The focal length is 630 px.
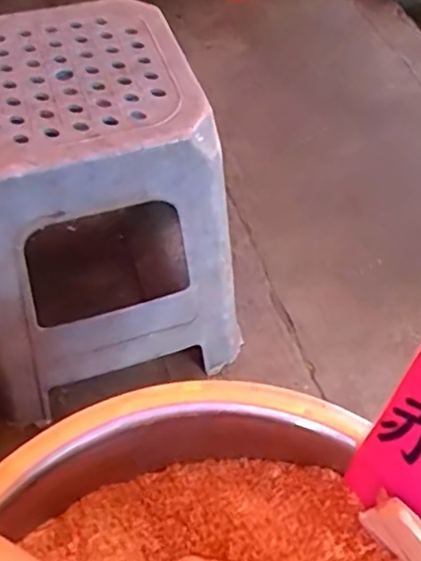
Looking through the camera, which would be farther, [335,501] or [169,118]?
[169,118]

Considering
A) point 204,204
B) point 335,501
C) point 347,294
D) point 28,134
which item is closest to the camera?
point 335,501

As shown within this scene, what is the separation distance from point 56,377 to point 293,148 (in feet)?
2.22

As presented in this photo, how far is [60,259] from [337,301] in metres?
0.46

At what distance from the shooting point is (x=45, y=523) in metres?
0.48

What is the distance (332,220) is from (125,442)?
762mm

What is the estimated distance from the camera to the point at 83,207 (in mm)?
638

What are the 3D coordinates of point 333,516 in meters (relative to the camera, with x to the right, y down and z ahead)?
(0.088, 0.166, 0.470)

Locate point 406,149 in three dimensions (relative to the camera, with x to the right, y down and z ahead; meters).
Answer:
(0.391, -0.262, 1.231)

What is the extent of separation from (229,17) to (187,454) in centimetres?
116.9

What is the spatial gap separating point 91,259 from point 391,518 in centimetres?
71.0

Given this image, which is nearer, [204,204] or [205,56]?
[204,204]

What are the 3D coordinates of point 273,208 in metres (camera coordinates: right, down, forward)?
(0.115, -0.134, 1.146)

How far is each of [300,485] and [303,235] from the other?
0.68m

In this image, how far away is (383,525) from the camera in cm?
43.3

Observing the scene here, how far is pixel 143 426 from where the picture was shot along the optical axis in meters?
0.48

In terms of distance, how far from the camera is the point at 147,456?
0.50 metres

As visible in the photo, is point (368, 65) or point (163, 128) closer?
point (163, 128)

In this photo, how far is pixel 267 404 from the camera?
48.2 cm

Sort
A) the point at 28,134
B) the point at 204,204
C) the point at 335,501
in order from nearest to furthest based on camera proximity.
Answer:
the point at 335,501
the point at 28,134
the point at 204,204

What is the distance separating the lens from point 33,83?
2.129ft

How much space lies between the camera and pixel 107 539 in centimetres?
48.2
